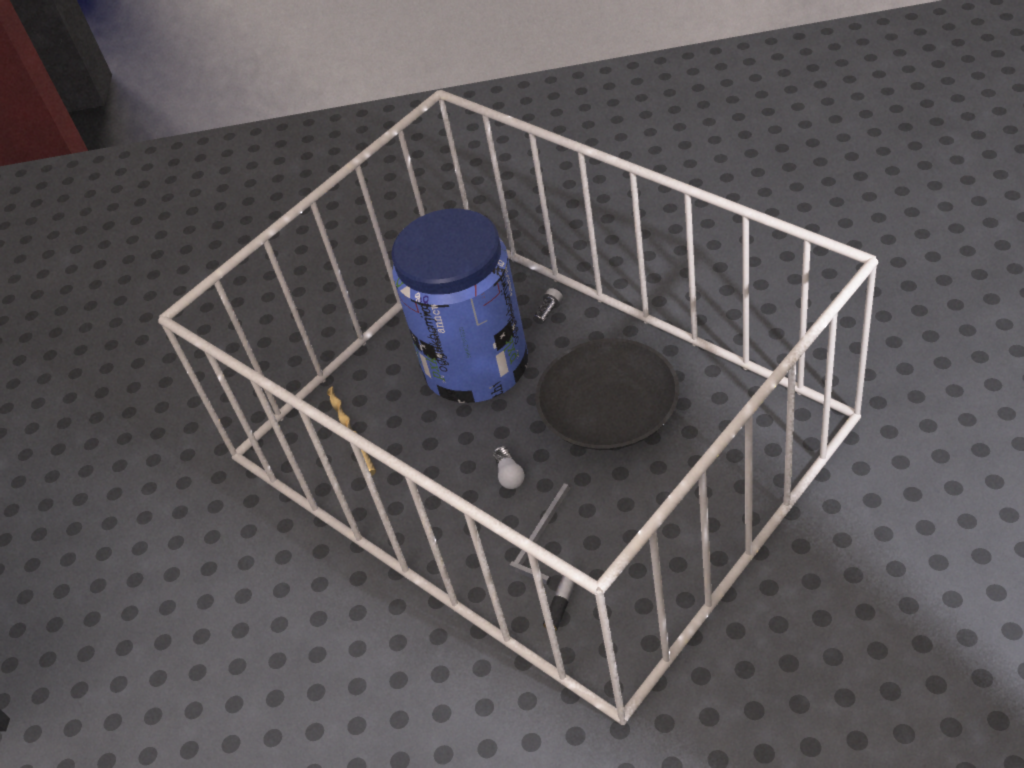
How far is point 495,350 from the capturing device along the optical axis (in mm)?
891

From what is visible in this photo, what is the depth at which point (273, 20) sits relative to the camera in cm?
283.4

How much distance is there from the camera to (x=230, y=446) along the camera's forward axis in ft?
3.01

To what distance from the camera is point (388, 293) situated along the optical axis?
103.0cm

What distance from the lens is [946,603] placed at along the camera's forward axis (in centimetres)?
76.0

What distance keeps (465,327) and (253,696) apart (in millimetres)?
295

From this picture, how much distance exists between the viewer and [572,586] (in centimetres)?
80.2

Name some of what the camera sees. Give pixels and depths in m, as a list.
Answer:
- bolt (548, 304): 0.975 m
- battery (560, 601): 0.792 m

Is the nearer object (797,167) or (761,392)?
(761,392)

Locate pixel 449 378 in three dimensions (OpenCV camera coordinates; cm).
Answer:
(-4.8, -0.4, 90.8)

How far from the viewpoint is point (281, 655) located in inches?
31.86

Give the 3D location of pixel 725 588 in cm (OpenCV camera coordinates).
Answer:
(14.1, 13.5, 78.4)

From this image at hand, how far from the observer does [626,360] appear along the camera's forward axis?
36.20 inches

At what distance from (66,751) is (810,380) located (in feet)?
1.93

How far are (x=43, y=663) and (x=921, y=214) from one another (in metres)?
0.77

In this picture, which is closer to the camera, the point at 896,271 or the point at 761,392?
the point at 761,392

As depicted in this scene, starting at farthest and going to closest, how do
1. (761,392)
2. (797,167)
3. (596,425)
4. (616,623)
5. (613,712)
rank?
(797,167)
(596,425)
(616,623)
(613,712)
(761,392)

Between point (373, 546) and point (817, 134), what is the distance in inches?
22.17
